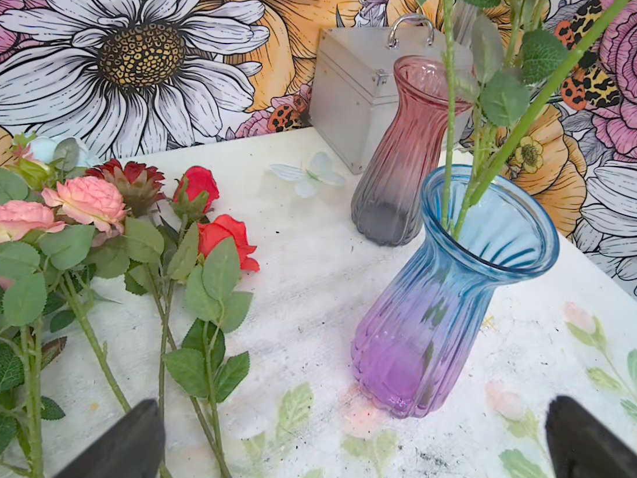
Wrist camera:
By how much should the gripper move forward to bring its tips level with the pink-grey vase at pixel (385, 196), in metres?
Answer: 0.383 m
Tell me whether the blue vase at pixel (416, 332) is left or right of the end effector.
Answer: right
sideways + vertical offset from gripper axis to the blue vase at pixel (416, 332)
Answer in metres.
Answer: 0.045 m right, then 0.141 m down
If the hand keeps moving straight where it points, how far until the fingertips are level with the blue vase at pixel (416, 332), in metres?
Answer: 0.173 m
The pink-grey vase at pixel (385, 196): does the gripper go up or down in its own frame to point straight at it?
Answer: down
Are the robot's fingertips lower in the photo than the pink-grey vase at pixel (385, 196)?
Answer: yes
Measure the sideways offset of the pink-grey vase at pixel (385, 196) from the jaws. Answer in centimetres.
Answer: 3.2 cm right
